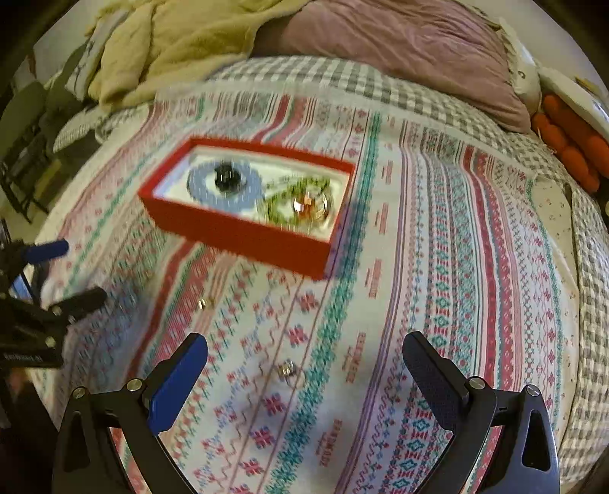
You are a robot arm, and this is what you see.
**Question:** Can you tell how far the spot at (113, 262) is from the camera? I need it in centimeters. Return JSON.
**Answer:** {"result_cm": 19.1}

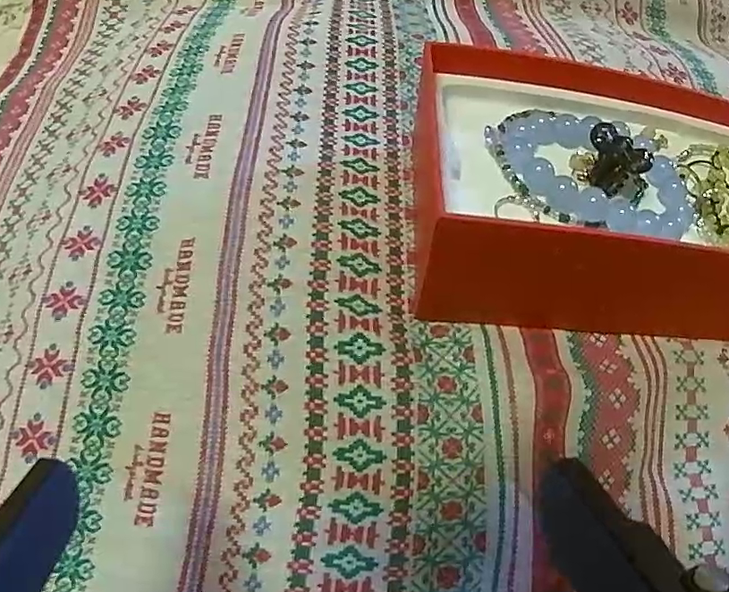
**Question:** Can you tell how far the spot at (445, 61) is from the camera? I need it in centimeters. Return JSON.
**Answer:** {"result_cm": 20.4}

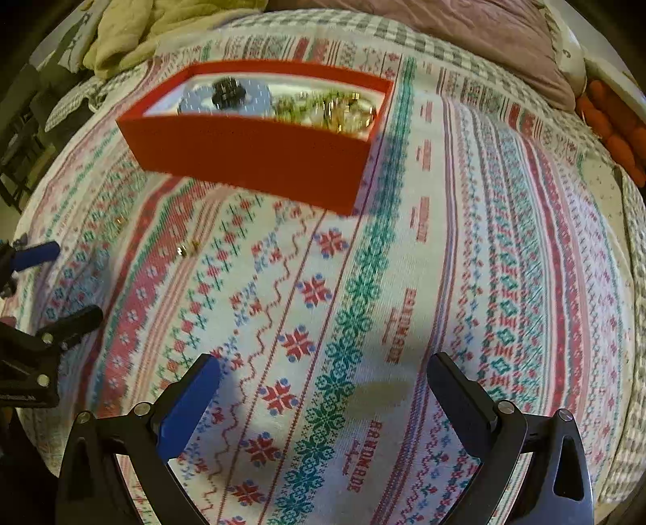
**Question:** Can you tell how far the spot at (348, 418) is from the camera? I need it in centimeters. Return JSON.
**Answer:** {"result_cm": 10.6}

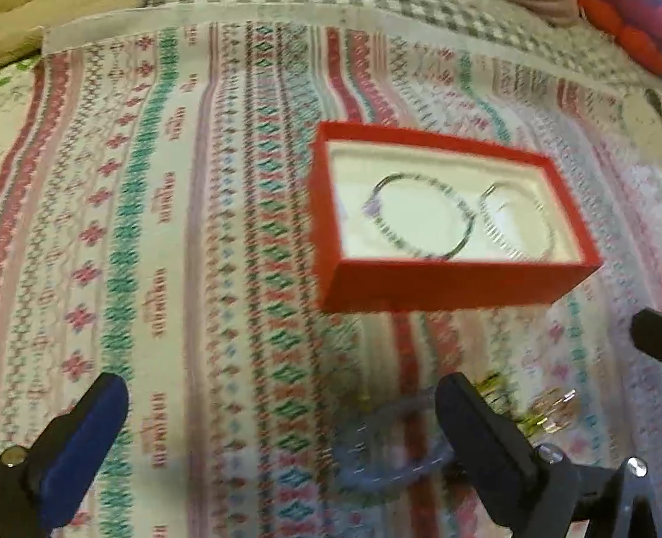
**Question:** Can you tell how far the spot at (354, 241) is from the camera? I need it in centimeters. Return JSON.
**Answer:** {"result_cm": 18.4}

